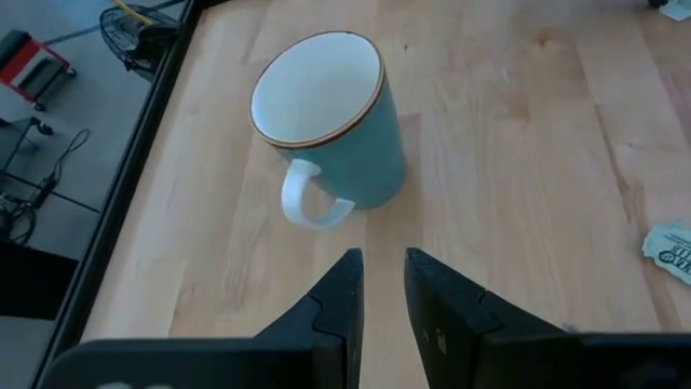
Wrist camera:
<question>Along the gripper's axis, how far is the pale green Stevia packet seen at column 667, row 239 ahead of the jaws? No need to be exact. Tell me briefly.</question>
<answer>I'd say 0.10 m.</answer>
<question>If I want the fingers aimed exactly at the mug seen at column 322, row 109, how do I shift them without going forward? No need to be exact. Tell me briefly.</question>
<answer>That's 0.03 m left and 0.03 m up.</answer>
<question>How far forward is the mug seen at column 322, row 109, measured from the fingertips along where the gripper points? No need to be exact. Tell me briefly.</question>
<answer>Something like 0.12 m.</answer>
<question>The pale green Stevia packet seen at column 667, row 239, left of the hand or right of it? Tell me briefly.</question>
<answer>Right!</answer>
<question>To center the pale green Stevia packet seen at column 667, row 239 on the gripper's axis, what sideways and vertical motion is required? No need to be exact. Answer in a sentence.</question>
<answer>It's 0.19 m right and 0.04 m down in the gripper's frame.</answer>
